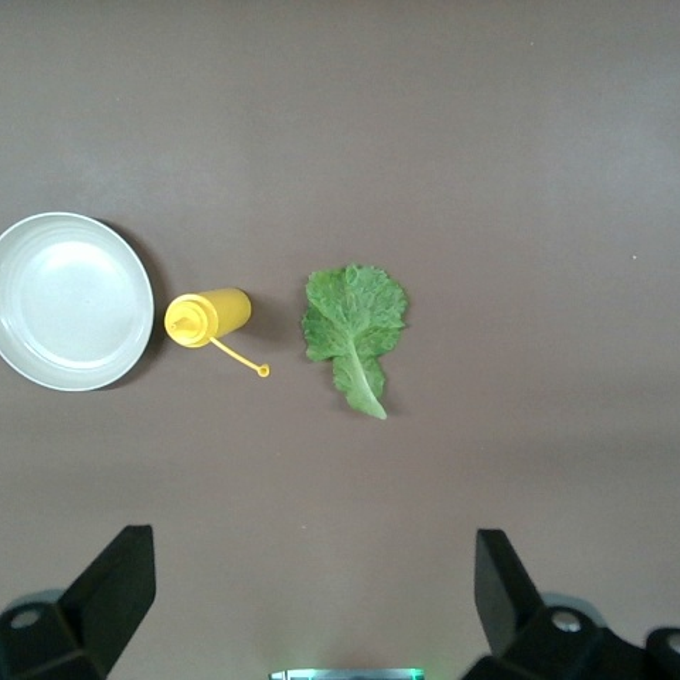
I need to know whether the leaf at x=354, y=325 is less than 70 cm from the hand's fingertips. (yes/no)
yes

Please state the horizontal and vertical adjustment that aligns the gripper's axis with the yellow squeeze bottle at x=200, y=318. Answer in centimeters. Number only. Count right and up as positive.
[-12.1, 4.4]

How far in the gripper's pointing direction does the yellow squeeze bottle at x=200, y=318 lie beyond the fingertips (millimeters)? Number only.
320

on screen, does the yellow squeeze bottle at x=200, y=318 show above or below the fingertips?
above

